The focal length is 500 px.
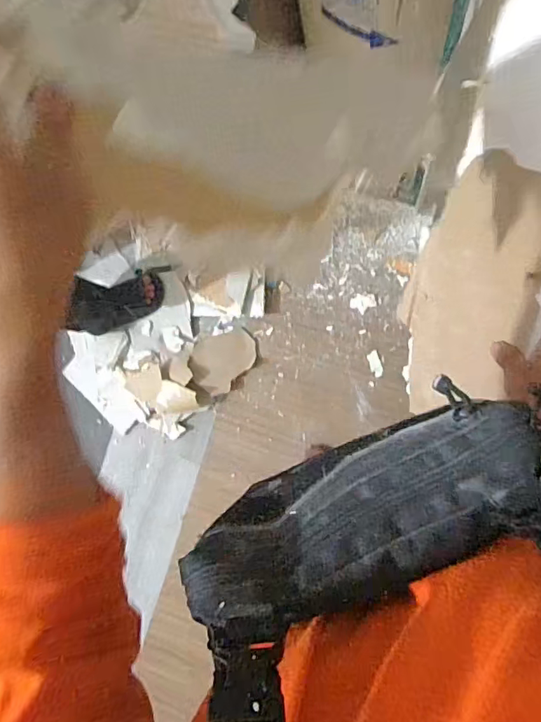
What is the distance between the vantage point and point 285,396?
1.497m

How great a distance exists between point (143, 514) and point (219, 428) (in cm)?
35.7

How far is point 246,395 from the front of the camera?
1496 millimetres

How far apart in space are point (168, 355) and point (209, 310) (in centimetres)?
18.1

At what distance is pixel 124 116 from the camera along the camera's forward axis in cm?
91.9

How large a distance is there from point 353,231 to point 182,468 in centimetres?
85.9

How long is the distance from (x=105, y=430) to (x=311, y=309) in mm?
731

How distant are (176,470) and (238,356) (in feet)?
1.313

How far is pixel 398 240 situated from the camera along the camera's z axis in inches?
54.62

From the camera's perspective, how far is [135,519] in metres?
1.527

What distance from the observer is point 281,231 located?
1.447m

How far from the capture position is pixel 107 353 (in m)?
1.530

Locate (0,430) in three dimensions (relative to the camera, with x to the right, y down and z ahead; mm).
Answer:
(-148, 39, 280)

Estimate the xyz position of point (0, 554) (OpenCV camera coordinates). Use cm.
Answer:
(-15.3, 10.9, 28.5)

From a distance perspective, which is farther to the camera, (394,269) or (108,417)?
(108,417)

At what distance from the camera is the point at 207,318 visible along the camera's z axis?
1522 millimetres

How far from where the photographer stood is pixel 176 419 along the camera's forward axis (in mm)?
1505

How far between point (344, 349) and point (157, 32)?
2.922 feet

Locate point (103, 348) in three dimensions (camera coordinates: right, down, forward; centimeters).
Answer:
(-50.2, -3.6, 152.6)

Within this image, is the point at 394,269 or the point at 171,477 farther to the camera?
the point at 171,477
